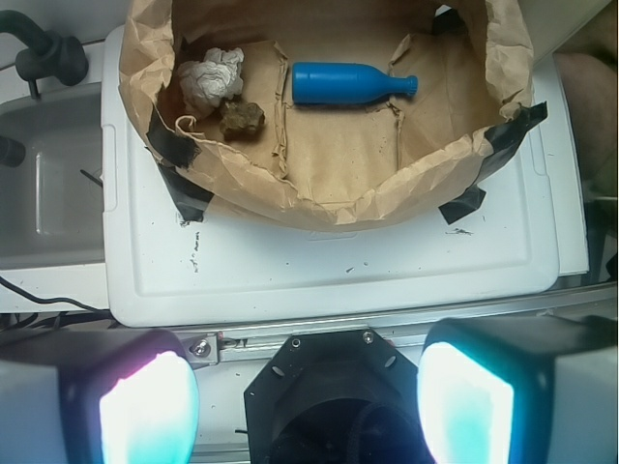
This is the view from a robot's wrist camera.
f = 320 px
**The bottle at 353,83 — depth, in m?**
~0.266 metres.

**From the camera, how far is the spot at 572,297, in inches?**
~10.6 inches.

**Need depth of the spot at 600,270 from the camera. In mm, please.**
~273 millimetres.

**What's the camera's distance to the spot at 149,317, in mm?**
~275 millimetres.

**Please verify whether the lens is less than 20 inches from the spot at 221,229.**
Yes.

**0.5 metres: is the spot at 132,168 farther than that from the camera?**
No.

